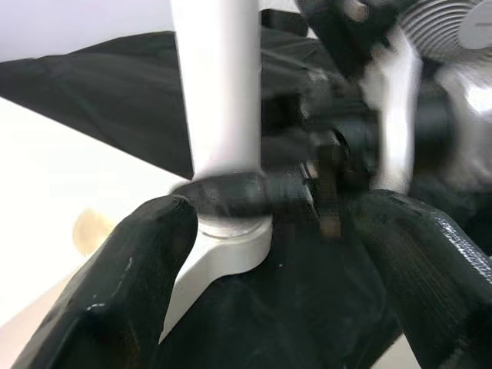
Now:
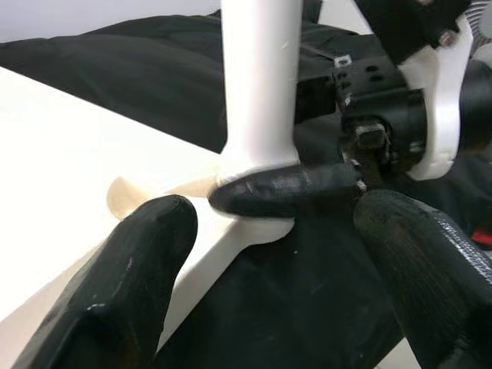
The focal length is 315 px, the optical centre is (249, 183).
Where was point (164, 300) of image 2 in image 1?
on the gripper
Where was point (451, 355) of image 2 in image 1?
on the gripper
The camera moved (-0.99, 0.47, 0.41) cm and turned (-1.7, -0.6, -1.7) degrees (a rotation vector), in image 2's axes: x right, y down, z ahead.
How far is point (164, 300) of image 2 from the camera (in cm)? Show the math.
Same point in image 1: it moves with the camera, so can't triangulate
Depth by eye: about 7.2 cm
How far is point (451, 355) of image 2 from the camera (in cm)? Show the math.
Same point in image 1: it moves with the camera, so can't triangulate
Depth by eye: about 6.0 cm
